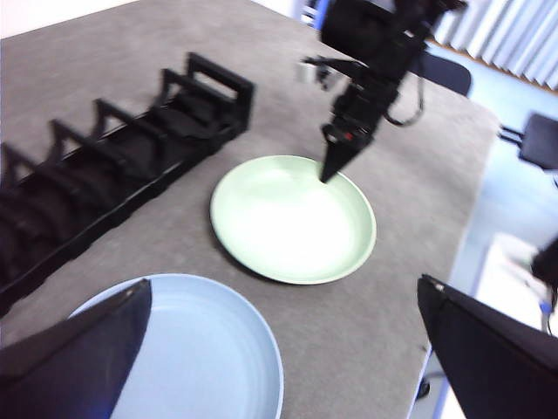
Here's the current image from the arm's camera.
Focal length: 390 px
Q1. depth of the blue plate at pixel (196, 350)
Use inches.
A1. It's roughly 14.4in from the lens.

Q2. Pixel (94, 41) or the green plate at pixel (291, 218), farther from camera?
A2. Probably pixel (94, 41).

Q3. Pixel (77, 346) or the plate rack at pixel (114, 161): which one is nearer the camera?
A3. Pixel (77, 346) is nearer.

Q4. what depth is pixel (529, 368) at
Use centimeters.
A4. 6.7cm.

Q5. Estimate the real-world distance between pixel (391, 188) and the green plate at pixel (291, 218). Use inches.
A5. Best guess: 6.9in.

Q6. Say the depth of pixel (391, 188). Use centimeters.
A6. I'd estimate 58.8cm.

